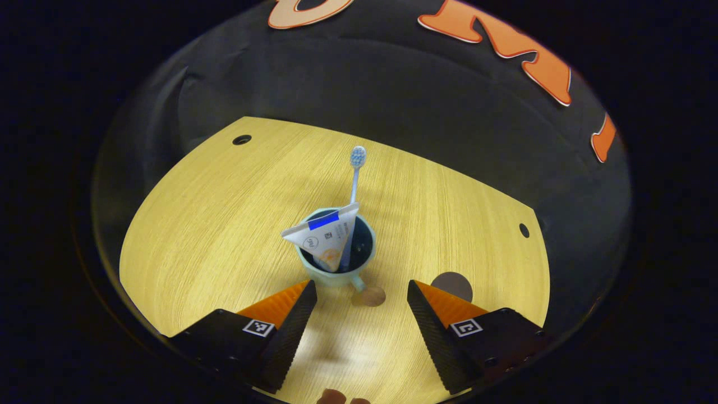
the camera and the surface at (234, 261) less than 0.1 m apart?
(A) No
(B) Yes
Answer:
A
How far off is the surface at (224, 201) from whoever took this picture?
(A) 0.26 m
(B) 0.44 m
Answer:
A
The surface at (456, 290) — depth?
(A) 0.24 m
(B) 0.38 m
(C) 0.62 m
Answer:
A
